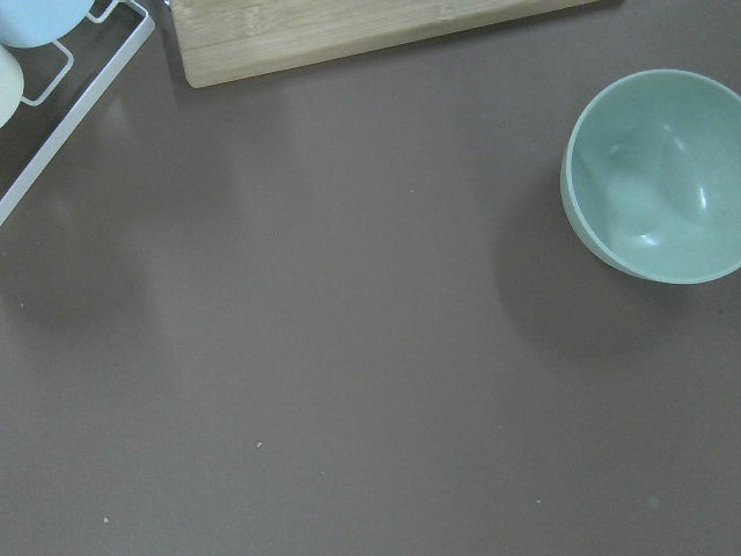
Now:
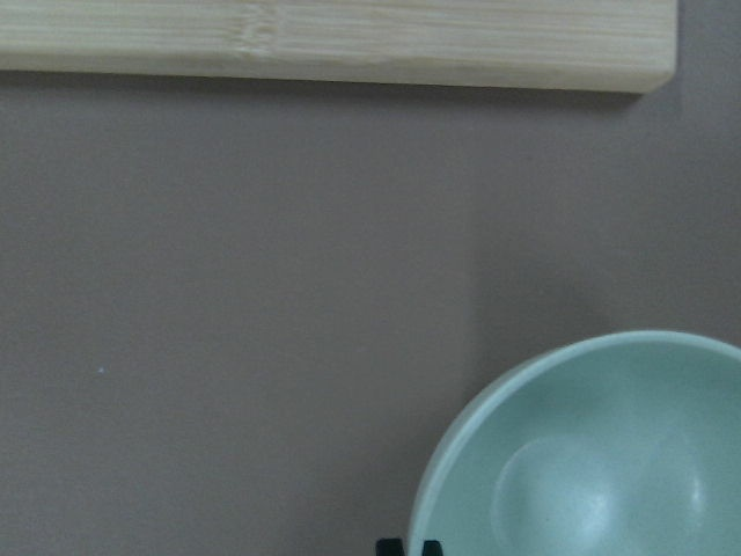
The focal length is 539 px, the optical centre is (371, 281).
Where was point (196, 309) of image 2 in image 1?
[446, 150]
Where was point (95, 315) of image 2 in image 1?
[399, 166]
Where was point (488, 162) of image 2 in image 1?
[564, 45]
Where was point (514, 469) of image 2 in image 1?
[626, 185]
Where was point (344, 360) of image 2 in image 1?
[525, 157]
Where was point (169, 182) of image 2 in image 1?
[415, 94]
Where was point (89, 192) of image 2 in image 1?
[379, 108]
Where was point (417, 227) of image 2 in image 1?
[540, 84]
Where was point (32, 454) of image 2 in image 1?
[388, 240]
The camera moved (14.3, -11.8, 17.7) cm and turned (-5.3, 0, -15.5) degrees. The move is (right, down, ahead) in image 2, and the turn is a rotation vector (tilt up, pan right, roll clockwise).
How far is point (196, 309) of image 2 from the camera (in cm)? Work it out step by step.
Match in image 1: (446, 150)
Lens distortion: small
Corrected for the turn = (446, 150) rotated by (5.3, 0, 15.5) degrees = (488, 122)
Parallax in x = 488 − 196 = 292 px
Pixels from centre = 488 − 371 = 117 px
Depth = (focal length × move right − pixels from centre × move ahead) ÷ parallax = (539 × 14.3 − 117 × 17.7) ÷ 292 = (7707.7 − 2070.9) ÷ 292 = 5636.8 ÷ 292 = 19.3 cm
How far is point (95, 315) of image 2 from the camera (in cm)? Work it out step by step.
Match in image 1: (399, 166)
Lens distortion: small
Corrected for the turn = (399, 166) rotated by (5.3, 0, 15.5) degrees = (437, 125)
Parallax in x = 437 − 95 = 342 px
Pixels from centre = 437 − 371 = 66 px
Depth = (focal length × move right − pixels from centre × move ahead) ÷ parallax = (539 × 14.3 − 66 × 17.7) ÷ 342 = (7707.7 − 1168.2) ÷ 342 = 6539.5 ÷ 342 = 19.1 cm
